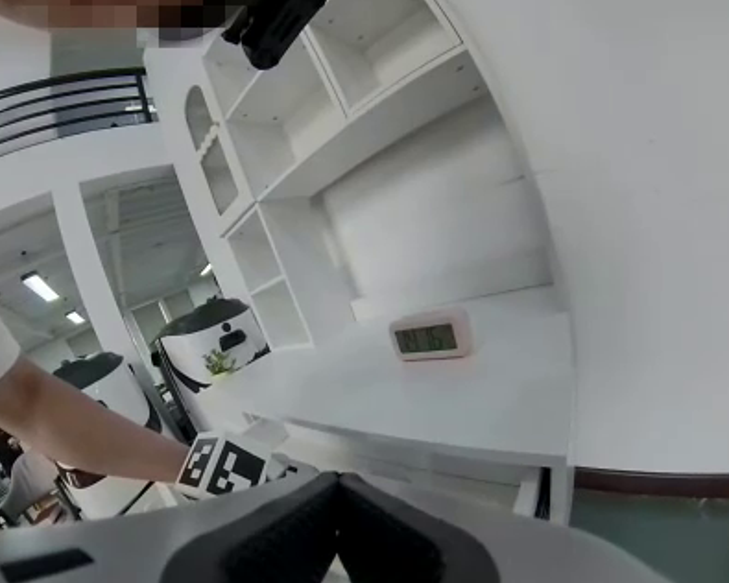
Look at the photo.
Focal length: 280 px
**In this image, is pixel (316, 395) over 30 centimeters away from the camera?**
Yes.

**Pixel (554, 408) further away than pixel (251, 211)?**
No.

**Say the depth of pixel (349, 137). Give it in cm.**
Pixel (349, 137) sits about 67.8 centimeters away.

**how far is pixel (316, 395) from pixel (349, 137) in real life
Give it in cm.**
I'd say 61.6 centimeters.

